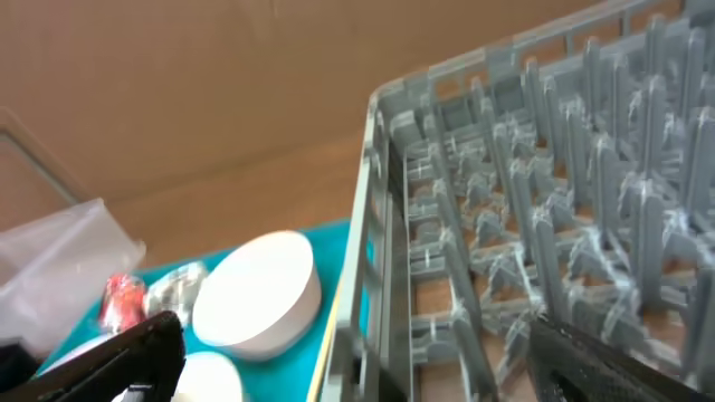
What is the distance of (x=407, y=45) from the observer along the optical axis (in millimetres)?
545

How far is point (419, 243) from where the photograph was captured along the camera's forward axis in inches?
13.27

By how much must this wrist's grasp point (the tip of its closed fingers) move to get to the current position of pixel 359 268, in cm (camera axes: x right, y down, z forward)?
(0.3, 0.5, 11.7)

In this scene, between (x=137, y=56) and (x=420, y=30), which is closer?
(x=420, y=30)

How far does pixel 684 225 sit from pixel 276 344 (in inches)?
12.16

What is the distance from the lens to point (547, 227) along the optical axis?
0.649 ft

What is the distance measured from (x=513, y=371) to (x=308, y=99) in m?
0.524

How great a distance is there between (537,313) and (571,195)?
0.120 metres

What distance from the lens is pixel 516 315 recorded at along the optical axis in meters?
0.241

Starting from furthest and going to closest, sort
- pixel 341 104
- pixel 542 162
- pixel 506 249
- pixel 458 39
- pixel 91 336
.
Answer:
1. pixel 341 104
2. pixel 458 39
3. pixel 91 336
4. pixel 542 162
5. pixel 506 249

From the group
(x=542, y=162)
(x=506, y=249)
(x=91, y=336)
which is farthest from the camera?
(x=91, y=336)

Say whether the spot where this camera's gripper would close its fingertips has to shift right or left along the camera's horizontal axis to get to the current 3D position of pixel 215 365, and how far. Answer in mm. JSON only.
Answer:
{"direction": "left", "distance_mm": 100}

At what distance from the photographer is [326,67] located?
1.931 feet

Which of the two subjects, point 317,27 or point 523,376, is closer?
point 523,376

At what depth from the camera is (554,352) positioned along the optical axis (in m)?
0.083

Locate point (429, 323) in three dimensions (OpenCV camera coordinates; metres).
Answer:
(0.054, 0.089, 0.261)

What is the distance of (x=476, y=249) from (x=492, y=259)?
2.9 cm

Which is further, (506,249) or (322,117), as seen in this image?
(322,117)

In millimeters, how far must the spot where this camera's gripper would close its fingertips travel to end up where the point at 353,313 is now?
96

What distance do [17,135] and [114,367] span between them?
3.505ft

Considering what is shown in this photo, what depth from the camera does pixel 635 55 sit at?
0.372 m

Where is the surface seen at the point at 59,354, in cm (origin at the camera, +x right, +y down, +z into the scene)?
(-35.2, 18.5, 42.9)

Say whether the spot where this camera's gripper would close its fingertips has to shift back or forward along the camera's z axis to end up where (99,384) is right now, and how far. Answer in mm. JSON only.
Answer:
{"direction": "back", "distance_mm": 30}

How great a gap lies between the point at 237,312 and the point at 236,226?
0.249 meters

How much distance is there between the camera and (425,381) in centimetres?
23.8

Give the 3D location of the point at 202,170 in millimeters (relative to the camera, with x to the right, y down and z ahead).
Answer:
(-325, -63, 775)

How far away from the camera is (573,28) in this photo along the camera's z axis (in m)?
0.370
